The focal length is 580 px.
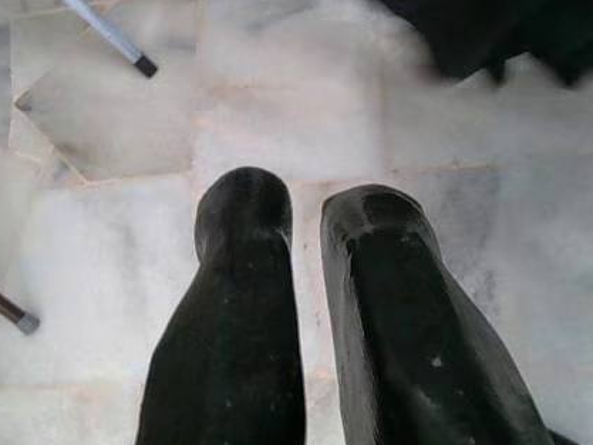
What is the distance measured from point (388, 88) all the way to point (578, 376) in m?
0.402

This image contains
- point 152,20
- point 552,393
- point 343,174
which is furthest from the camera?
point 152,20

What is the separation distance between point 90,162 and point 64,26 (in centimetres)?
24.5

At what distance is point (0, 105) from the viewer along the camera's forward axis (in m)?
0.886

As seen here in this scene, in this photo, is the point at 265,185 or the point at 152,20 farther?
the point at 152,20

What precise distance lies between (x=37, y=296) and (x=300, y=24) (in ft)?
1.770

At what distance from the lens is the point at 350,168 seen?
75.4 centimetres

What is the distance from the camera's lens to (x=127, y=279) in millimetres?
789

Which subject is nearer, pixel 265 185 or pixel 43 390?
pixel 265 185

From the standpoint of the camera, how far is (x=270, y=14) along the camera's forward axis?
2.704 feet

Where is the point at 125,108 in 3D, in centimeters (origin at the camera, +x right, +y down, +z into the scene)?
(-25.5, -16.9, 83.9)

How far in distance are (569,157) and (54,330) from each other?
0.705 metres

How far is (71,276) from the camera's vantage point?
0.806 m

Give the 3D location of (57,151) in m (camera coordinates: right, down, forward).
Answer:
(-0.361, -0.107, 0.847)

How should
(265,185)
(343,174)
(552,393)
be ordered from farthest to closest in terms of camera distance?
1. (343,174)
2. (552,393)
3. (265,185)

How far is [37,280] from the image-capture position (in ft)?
2.674

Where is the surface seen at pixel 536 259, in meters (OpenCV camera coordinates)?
(0.274, 0.041, 0.683)

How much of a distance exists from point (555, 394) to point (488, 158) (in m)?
0.276

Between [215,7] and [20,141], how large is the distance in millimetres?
365

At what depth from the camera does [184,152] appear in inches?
31.79

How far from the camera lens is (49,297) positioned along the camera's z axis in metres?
0.807

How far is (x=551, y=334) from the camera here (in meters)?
0.662
